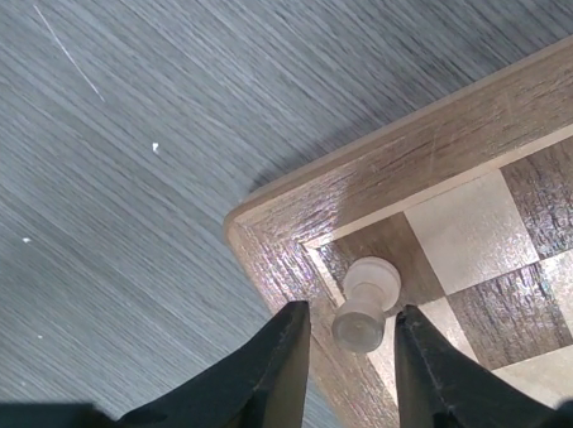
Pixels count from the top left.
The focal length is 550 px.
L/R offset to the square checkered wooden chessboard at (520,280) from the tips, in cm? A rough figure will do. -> 5 centimetres right
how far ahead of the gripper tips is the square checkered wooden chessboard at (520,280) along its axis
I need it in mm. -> 14 millimetres
